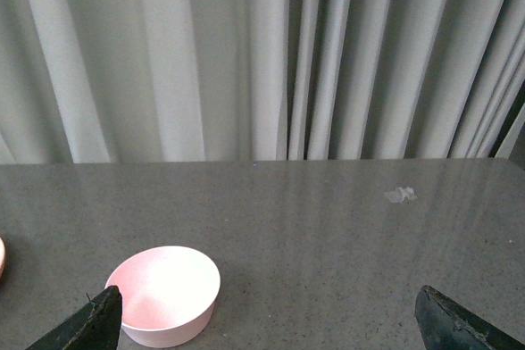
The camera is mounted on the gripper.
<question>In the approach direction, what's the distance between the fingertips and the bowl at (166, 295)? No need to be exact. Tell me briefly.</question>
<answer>That'd be 236 mm.</answer>
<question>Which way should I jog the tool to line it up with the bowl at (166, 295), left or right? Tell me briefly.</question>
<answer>Pretty sure it's left.</answer>
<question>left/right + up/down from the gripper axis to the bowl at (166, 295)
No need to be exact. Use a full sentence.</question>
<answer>Move the gripper 94 mm to the left and 218 mm down.</answer>
